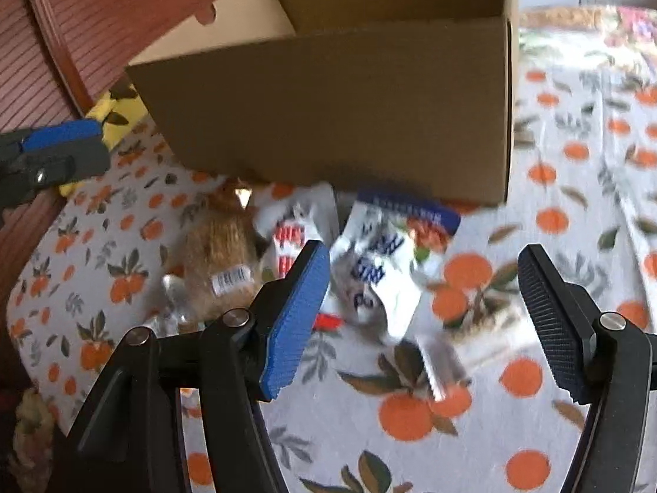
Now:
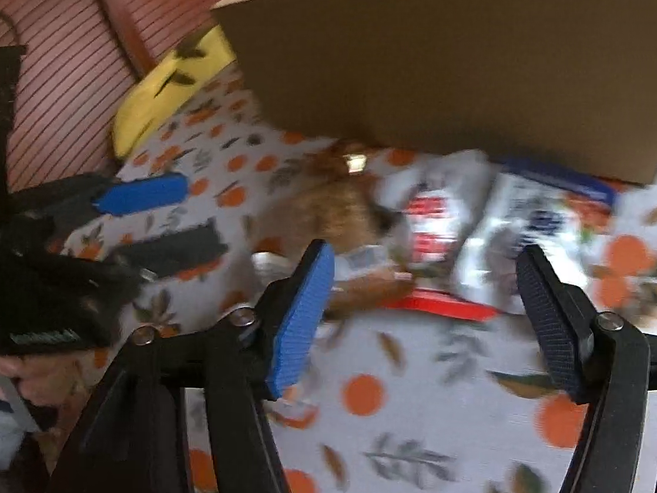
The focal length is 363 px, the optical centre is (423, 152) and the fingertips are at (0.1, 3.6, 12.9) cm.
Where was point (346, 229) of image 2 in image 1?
[225, 254]
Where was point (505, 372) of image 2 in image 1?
[349, 372]
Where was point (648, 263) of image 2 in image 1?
[489, 278]
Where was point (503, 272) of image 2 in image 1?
[347, 287]
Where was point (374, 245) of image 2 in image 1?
[243, 266]
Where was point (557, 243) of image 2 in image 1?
[396, 262]
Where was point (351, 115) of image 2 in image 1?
[245, 156]
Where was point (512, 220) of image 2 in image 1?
[359, 243]
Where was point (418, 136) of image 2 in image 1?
[295, 172]
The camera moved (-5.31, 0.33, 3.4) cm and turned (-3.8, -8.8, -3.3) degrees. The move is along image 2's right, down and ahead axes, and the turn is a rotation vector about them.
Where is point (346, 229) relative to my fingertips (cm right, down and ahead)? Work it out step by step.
Match in image 1: (225, 254)
Lens distortion: too large to triangulate
Depth ~ 17.4 cm
Right of the camera ~ -3.9 cm
Down from the camera ~ 3.8 cm
Offset = (right, down, depth) - fingertips = (-3.9, 3.8, 17.4) - (0.1, 3.6, 12.9) = (-4.0, 0.2, 4.5) cm
Would closing now pinch that exact spot? no
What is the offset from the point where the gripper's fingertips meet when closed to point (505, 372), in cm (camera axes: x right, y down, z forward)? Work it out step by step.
Match in image 1: (349, 372)
Lens distortion: too large to triangulate
Depth ~ 13.4 cm
Right of the camera ~ 3.6 cm
Down from the camera ~ 9.5 cm
Offset = (right, down, depth) - fingertips = (3.6, 9.5, 13.4) - (0.1, 3.6, 12.9) = (3.5, 5.9, 0.5) cm
Would closing now pinch that exact spot? no
